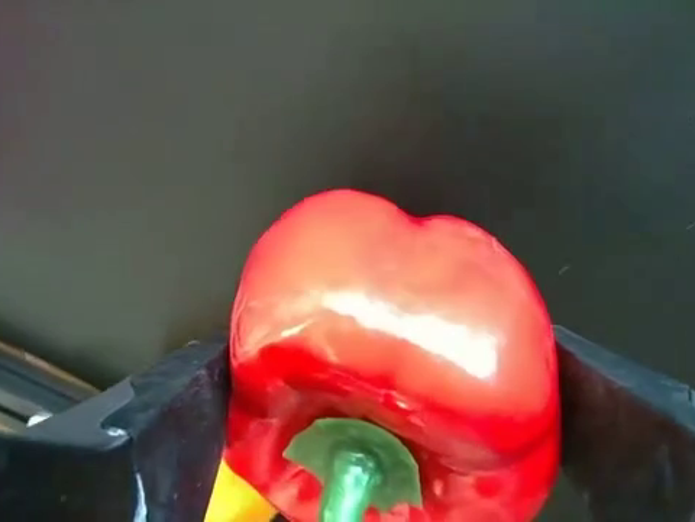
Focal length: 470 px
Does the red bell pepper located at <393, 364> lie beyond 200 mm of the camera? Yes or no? no
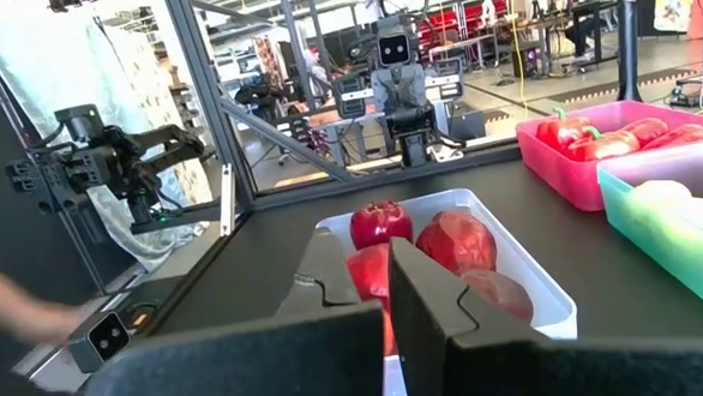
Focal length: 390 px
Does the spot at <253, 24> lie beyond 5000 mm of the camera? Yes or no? no
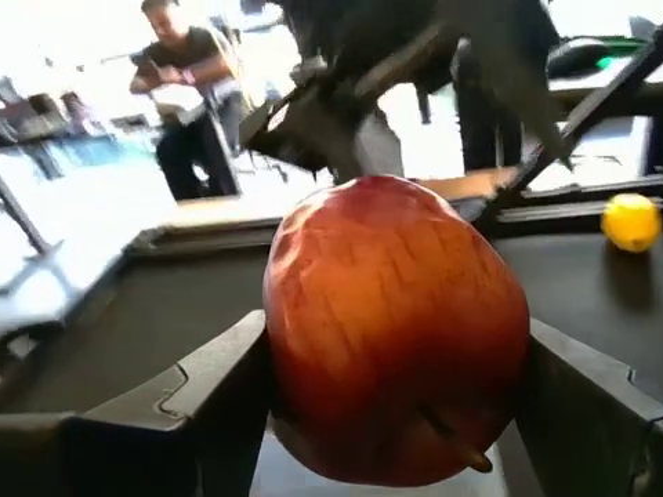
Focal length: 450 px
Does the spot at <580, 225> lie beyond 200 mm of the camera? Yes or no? yes
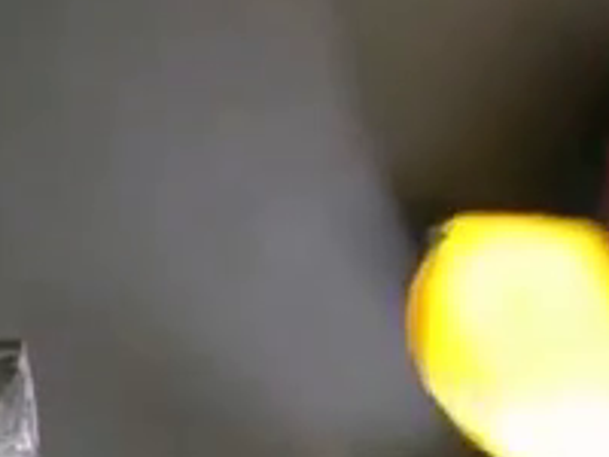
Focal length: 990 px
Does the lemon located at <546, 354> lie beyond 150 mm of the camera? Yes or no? yes
